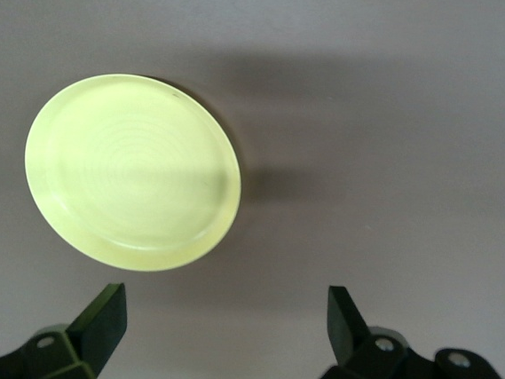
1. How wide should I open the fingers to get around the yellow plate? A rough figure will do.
19 cm
